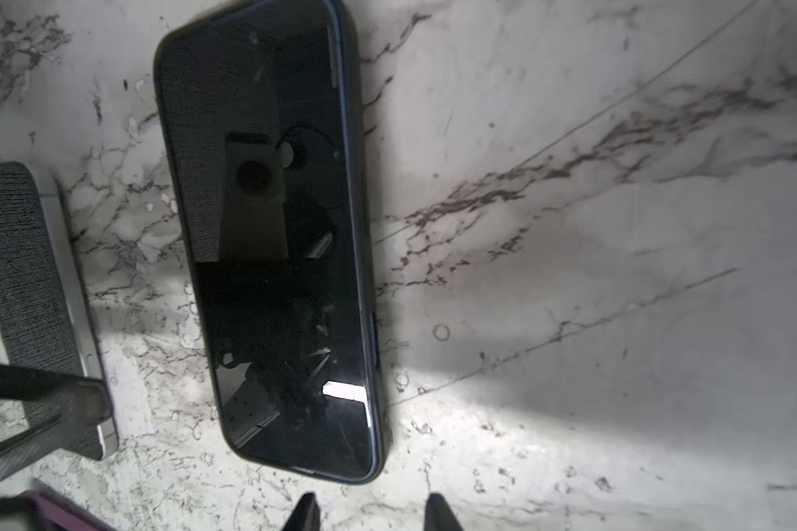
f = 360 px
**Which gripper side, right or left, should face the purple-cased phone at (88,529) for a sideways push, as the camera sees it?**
left

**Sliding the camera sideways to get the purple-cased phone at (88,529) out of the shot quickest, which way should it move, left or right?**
right

